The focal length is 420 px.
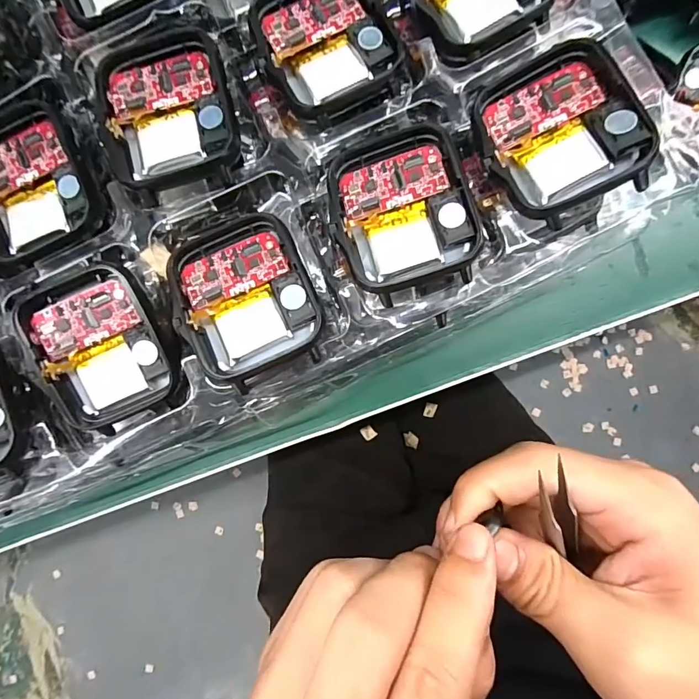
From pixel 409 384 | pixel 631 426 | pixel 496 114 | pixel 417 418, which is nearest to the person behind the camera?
pixel 496 114

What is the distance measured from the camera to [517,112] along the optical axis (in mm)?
121

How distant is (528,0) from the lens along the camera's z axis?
126 mm

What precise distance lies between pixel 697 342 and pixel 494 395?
715mm

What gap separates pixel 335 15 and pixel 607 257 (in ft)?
0.451

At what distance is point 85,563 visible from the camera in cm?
88.1

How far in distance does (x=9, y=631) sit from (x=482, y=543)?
3.771ft

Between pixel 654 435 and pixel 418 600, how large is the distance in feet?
3.145

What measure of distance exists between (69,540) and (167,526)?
19.7 centimetres

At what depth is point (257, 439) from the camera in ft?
0.588

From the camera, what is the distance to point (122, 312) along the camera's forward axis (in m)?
0.125

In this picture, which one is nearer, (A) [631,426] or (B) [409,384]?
(B) [409,384]

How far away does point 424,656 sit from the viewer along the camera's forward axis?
11.6 cm

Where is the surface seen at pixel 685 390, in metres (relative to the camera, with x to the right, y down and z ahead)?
(0.694, 0.085, 0.877)

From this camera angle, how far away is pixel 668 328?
0.885 meters

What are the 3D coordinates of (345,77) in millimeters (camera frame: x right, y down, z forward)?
(-1, -81, 126)

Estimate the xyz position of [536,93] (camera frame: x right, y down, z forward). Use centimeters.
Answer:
(5.3, -7.2, 12.0)

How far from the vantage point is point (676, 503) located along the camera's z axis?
0.135 m

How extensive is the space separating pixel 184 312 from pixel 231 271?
0.018 metres

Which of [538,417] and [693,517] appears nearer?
[693,517]

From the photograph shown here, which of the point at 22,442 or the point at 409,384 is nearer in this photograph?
the point at 22,442

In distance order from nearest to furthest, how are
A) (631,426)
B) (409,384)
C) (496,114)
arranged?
(496,114), (409,384), (631,426)

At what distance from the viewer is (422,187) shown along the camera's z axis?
0.121 m
